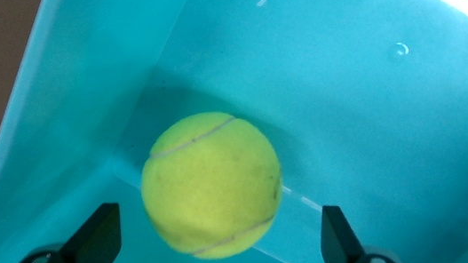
[request] Determine the physical width of the tennis ball at <211, 183>. [centimetres] Return JSON.
[reply] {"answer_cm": 6.3}
[request] From the camera, how far is the blue bin at <360, 7>? [centimetres] Return JSON.
[reply] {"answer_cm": 16.8}
